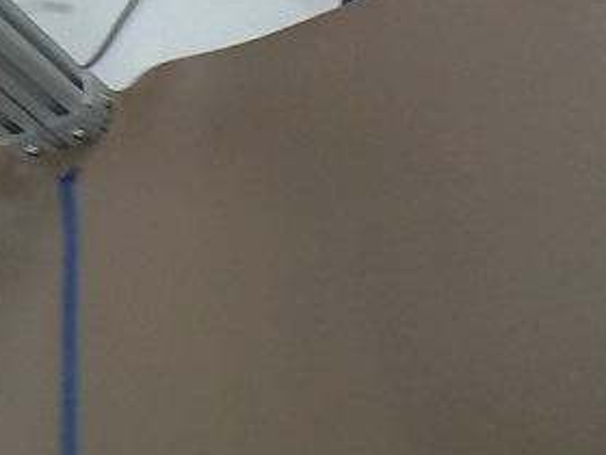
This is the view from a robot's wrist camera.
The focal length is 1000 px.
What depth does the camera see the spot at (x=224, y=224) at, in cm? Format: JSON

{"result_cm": 58.4}

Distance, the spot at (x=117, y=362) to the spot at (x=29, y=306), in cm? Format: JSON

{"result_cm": 8.7}

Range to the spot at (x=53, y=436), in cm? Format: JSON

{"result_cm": 57.8}

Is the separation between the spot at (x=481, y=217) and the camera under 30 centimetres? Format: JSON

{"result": false}

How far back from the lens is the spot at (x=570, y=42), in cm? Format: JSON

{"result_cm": 52.3}

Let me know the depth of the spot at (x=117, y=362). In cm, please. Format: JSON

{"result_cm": 57.8}

